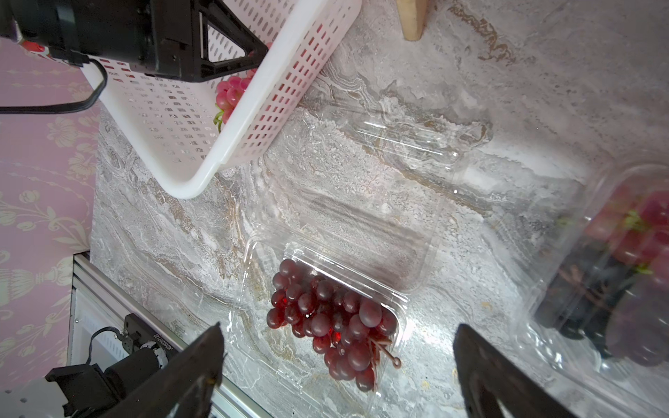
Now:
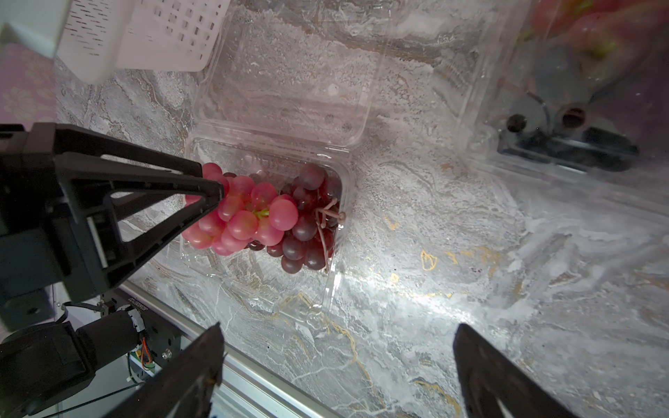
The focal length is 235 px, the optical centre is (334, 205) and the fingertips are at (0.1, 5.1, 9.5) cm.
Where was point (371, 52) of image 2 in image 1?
[427, 187]
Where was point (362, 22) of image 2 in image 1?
[422, 160]
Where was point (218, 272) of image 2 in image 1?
[250, 334]
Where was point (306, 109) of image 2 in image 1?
[358, 217]
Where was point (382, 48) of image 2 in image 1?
[438, 188]
